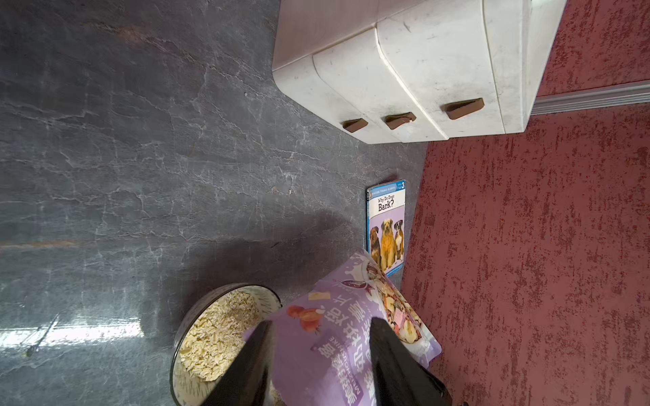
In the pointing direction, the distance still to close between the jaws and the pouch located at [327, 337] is 7.4 cm.
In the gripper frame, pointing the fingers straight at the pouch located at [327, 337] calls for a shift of 0.5 cm right and 11.3 cm down.
